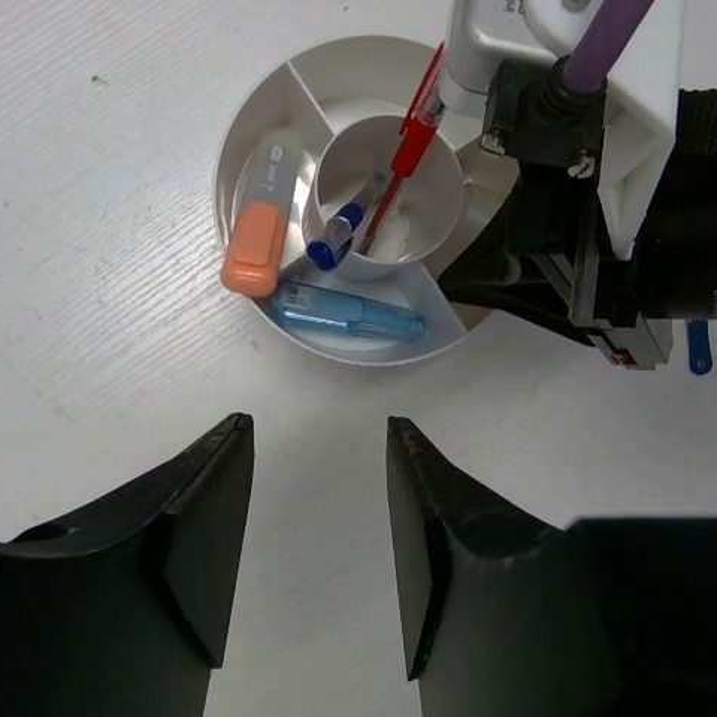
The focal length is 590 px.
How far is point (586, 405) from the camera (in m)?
0.38
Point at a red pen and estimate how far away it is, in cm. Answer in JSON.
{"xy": [407, 156], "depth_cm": 22.0}
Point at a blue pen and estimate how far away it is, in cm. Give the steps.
Location: (300, 305)
Opposite edges: (345, 333), (350, 295)
Span in the image = sqrt((350 - 345)^2 + (333 - 295)^2) = 38 px
Physical span: about 2.0 cm
Depth = focal length * physical span / span in the image = 590 * 2.0 / 38 = 31.1 cm
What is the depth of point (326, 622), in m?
0.37
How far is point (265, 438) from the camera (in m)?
0.36
